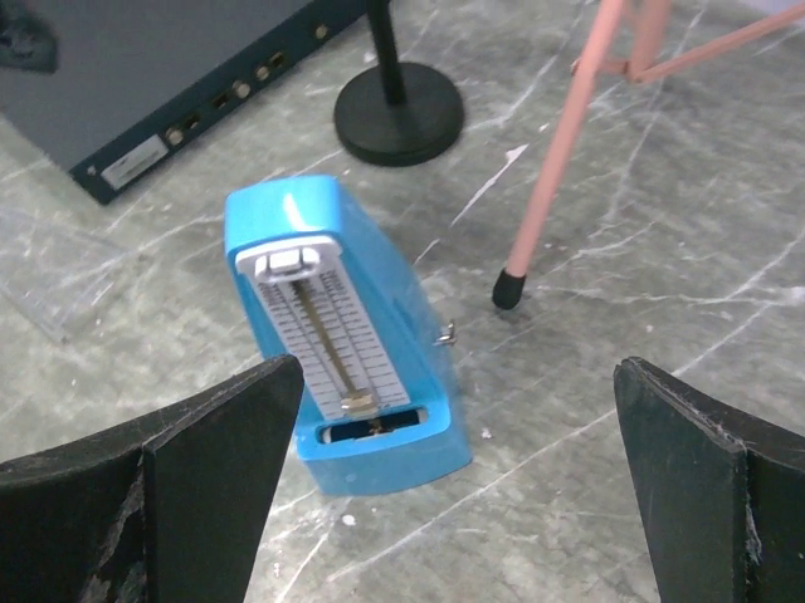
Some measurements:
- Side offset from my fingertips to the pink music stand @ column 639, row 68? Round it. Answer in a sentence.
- The lateral shift required before the jaws line up with the pink music stand @ column 639, row 68 is 13 cm right.
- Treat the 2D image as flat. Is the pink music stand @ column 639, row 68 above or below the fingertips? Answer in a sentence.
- In the 2D image, the pink music stand @ column 639, row 68 is above the fingertips.
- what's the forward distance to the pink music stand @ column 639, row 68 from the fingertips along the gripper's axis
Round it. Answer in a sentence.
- For the fingertips to be even with the pink music stand @ column 639, row 68, the arm must advance 32 cm.
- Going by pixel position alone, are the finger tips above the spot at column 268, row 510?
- Yes.
